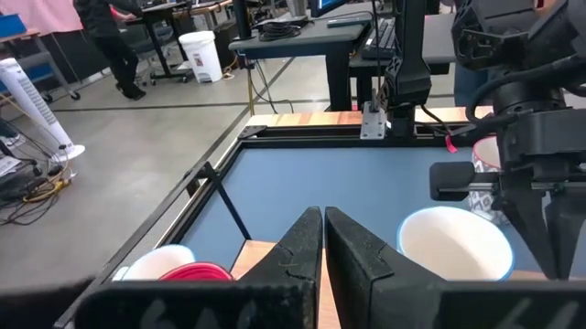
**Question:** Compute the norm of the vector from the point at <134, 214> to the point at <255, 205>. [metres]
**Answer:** 1.72 meters

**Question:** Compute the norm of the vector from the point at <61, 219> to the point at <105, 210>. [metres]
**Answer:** 0.30 meters

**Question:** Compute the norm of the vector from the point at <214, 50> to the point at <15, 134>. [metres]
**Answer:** 2.25 meters

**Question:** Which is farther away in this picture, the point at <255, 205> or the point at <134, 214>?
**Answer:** the point at <134, 214>

